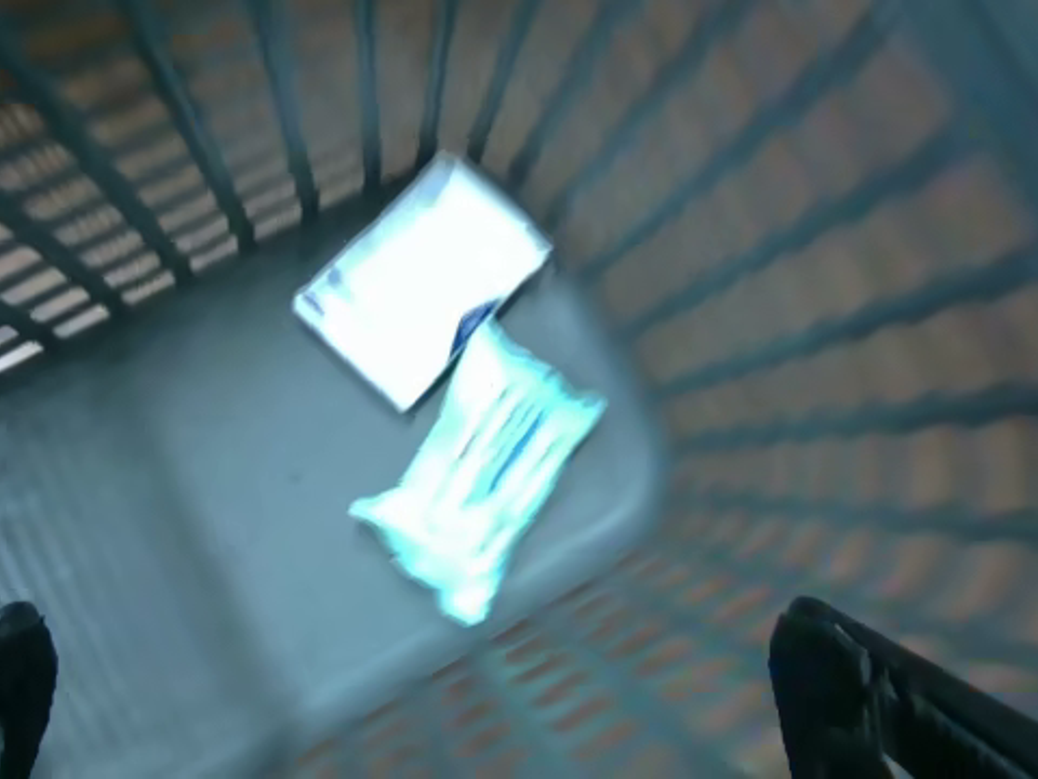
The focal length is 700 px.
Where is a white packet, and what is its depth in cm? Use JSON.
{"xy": [420, 275], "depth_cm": 35.3}
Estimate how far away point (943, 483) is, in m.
0.208
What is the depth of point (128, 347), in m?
0.357
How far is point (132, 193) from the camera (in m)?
0.271
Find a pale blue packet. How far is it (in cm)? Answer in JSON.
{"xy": [485, 468], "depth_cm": 33.8}
